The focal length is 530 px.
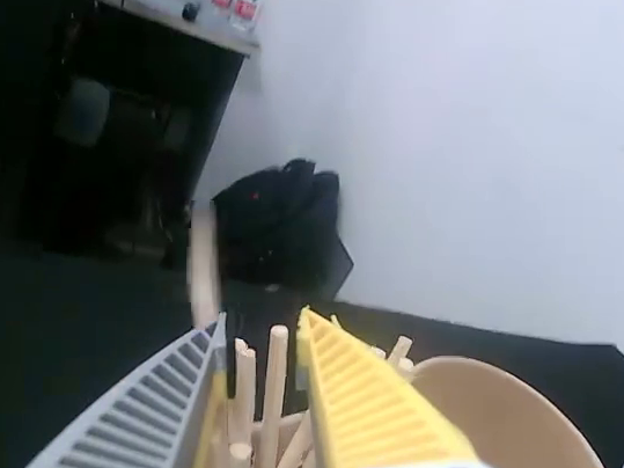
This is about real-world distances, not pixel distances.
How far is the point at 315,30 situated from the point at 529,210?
2.494 ft

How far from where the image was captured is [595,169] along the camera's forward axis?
0.761 meters

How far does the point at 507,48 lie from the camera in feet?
2.924

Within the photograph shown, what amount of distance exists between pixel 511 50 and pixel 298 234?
56.6 centimetres

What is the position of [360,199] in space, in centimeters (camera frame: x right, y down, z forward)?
(10.5, -7.4, 114.2)

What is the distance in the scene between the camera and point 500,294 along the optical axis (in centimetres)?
86.1

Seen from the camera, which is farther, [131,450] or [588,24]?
[588,24]

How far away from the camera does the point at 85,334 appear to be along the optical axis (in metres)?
0.380

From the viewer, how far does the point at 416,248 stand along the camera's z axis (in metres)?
1.009

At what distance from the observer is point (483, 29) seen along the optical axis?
3.058ft

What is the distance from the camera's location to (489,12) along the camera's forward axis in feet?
3.039

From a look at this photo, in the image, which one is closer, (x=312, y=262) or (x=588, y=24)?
(x=588, y=24)

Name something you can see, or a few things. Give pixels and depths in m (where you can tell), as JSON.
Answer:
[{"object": "cups", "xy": [511, 433]}, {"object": "dark bag", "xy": [280, 235], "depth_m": 1.238}, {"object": "chopsticks", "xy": [269, 433]}]

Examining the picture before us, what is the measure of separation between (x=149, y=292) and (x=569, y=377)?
0.478 m

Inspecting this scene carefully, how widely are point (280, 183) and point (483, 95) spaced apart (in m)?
0.505

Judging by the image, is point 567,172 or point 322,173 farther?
point 322,173

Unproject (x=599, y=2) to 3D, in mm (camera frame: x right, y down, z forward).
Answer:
(410, -330, 775)

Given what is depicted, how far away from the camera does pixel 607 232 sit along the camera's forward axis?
743mm
